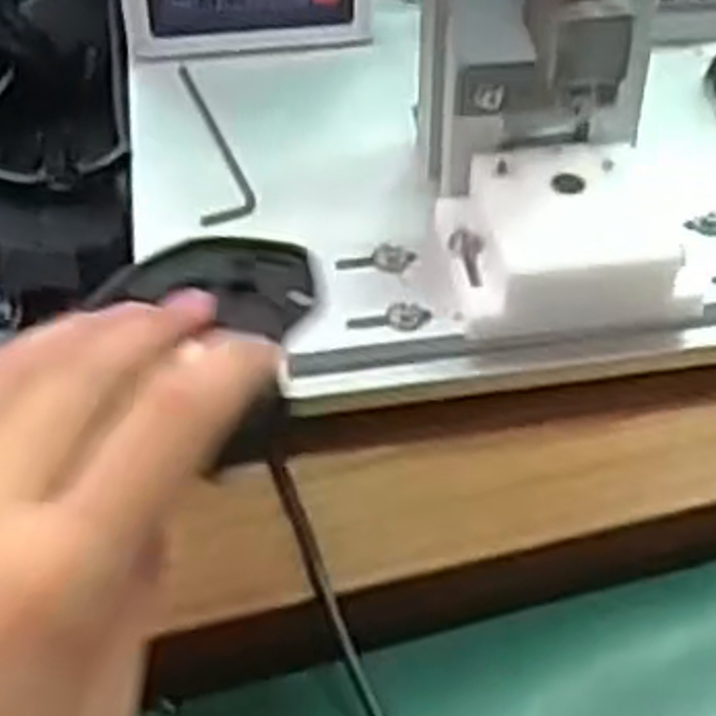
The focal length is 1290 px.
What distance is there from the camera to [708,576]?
435 millimetres

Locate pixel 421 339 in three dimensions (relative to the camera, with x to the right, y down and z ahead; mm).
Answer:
(22, -7, 435)

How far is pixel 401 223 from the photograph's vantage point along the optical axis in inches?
19.54

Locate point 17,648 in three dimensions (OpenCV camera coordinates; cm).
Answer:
(-6.6, 5.6, 26.1)

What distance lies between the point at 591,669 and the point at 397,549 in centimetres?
7.2

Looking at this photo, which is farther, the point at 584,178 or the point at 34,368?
the point at 584,178

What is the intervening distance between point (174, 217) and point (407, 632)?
18.4cm

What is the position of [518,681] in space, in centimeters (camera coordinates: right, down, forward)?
(5.0, 10.0, 40.9)

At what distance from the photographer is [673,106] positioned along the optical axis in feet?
1.767

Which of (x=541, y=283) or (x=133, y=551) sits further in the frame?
(x=541, y=283)

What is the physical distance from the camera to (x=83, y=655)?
27.4 centimetres

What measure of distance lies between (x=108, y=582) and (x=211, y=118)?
1.003ft

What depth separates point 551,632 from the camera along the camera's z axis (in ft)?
1.381

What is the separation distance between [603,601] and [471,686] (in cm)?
5.5

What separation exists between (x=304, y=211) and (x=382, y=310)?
0.074m

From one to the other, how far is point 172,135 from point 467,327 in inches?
6.80

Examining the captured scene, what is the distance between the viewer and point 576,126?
0.468m

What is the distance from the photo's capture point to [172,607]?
0.405 meters

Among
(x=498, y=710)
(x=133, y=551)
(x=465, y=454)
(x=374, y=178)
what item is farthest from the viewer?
(x=374, y=178)

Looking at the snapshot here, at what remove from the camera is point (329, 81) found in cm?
56.4

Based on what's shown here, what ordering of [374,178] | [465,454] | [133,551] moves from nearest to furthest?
[133,551]
[465,454]
[374,178]

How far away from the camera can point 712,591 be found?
0.432 meters

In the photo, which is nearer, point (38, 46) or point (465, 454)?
point (465, 454)
